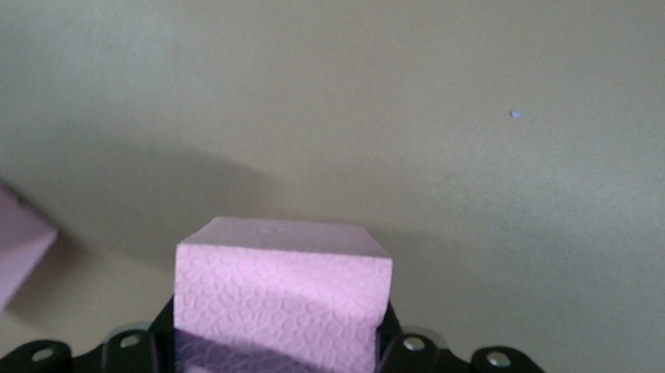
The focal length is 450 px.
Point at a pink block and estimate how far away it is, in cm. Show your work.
Location: (280, 301)
Endpoints: (175, 317), (382, 317)
Size in pixels = 382 - 175 = 207 px
Real size: about 5.5 cm
Distance = focal length * real size / size in pixels = 450 * 5.5 / 207 = 12.0 cm
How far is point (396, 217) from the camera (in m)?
0.263
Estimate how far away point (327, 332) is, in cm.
11.9
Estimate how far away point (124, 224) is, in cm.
26.4
